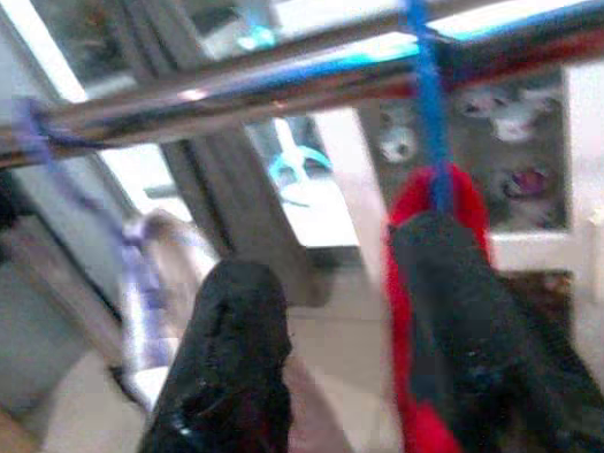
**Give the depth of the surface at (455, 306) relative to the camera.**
Around 69 mm.

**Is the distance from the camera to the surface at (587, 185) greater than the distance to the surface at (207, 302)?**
Yep.

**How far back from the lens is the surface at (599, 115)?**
508 mm from the camera.

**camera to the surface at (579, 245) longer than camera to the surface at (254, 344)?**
Yep.

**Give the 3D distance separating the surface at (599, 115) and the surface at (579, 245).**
The distance is about 186 mm.

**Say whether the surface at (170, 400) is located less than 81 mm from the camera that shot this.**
Yep.

